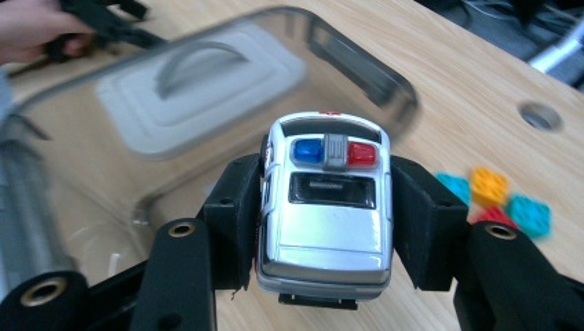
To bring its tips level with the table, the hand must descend 16.9 cm.
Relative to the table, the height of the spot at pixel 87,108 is 10.8 cm.
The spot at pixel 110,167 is 0.0 cm above the table.
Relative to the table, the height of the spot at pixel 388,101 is 11.2 cm.
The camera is 26.6 cm above the table.
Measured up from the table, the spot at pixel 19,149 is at 12.3 cm.
